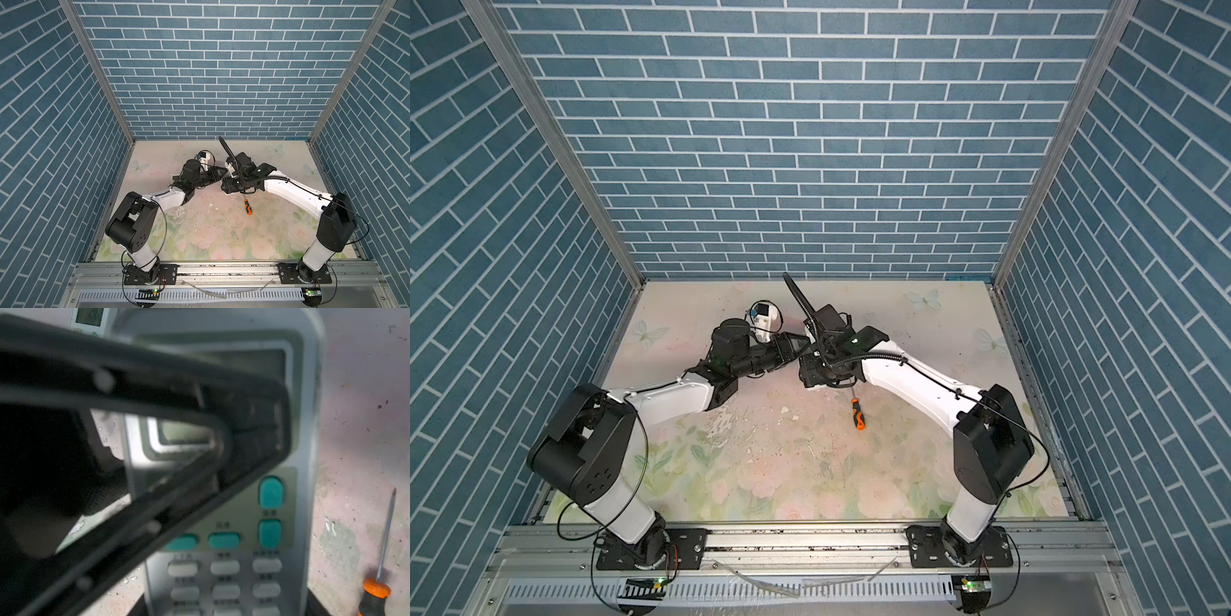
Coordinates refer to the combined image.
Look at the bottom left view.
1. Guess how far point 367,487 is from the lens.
19.4 cm
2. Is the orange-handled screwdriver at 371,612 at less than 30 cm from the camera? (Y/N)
Y
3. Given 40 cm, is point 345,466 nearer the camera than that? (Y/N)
Y
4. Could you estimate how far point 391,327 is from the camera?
19.2 cm
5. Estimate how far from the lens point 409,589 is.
18.0 cm
